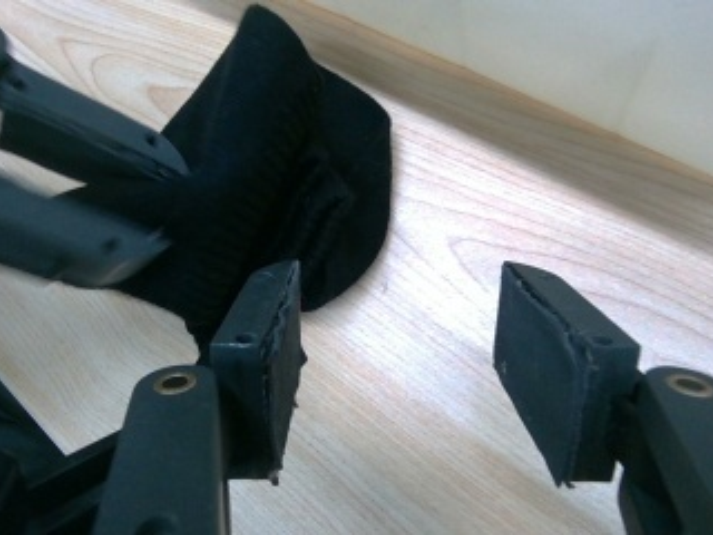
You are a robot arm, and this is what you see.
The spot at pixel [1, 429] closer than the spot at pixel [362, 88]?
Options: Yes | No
No
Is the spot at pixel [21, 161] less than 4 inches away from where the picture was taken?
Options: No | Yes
No
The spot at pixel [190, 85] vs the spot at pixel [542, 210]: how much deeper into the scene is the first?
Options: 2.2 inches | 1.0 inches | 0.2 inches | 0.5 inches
2.2 inches
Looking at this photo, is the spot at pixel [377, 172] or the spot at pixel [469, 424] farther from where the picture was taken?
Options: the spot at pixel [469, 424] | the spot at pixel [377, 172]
the spot at pixel [377, 172]
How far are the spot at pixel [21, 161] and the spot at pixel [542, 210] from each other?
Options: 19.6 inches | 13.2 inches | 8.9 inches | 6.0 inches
8.9 inches
